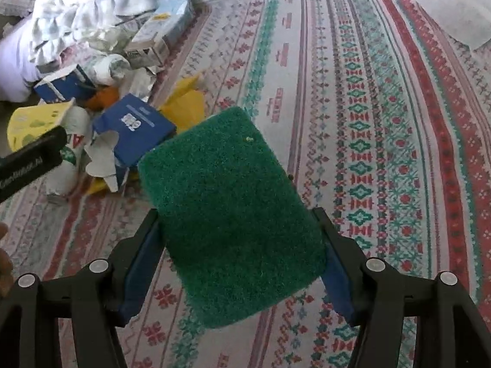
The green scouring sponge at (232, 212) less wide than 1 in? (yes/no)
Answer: no
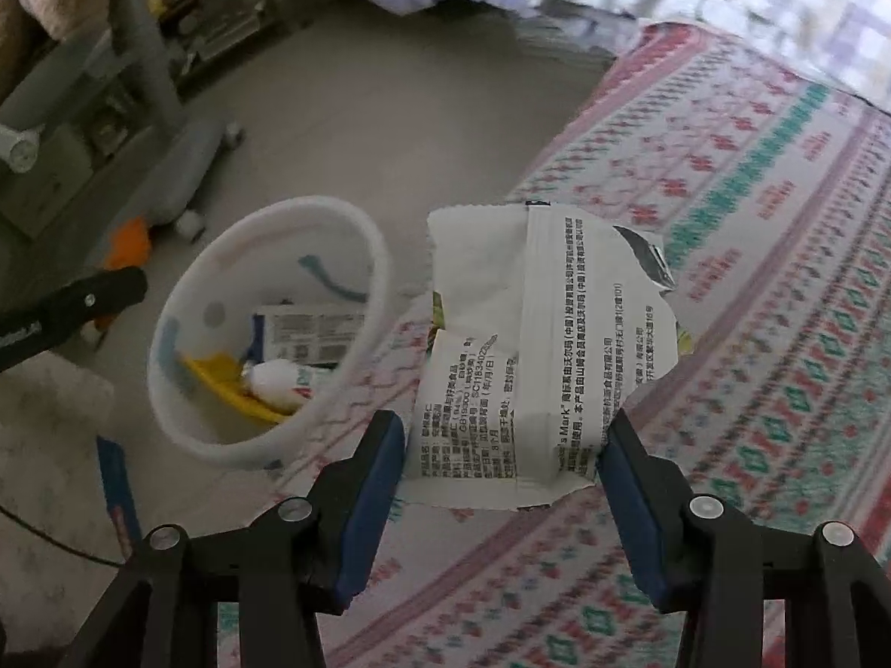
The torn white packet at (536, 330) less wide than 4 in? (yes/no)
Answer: yes
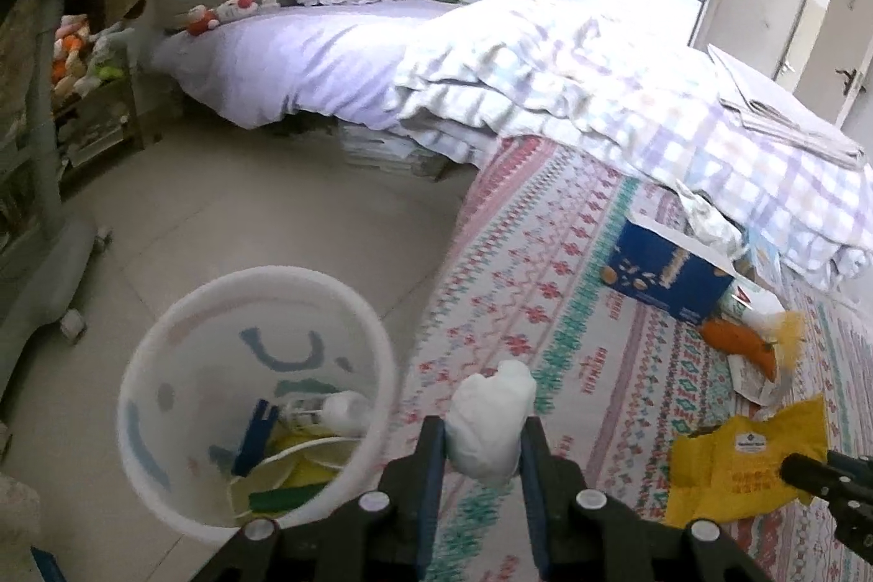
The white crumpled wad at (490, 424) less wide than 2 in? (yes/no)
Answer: yes
